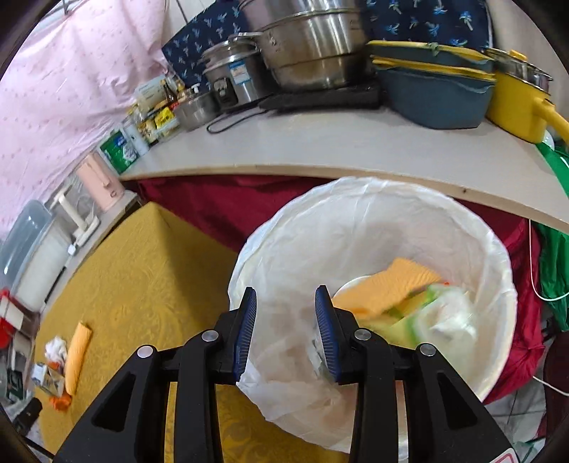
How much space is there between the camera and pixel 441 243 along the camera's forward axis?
0.671ft

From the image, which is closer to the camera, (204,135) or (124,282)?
(124,282)

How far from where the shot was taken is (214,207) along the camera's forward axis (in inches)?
27.66

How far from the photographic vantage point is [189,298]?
254mm

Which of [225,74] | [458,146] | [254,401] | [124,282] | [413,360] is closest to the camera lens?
[413,360]

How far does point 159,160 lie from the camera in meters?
0.58

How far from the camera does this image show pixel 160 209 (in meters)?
0.44

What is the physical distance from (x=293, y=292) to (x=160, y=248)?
0.22m

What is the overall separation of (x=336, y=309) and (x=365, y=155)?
0.725 ft

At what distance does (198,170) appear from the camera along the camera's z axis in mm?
399

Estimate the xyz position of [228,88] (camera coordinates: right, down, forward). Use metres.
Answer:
(-0.180, -0.465, 0.549)

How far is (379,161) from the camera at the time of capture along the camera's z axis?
235 millimetres

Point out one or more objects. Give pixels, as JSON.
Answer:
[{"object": "white-lined trash bin", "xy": [480, 249]}]

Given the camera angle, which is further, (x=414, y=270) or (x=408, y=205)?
(x=408, y=205)

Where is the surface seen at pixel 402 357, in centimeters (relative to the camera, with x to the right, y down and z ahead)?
(4.5, 4.5, 6.7)

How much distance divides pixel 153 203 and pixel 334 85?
48.6 cm

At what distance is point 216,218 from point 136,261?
0.44 metres

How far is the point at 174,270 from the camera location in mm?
279
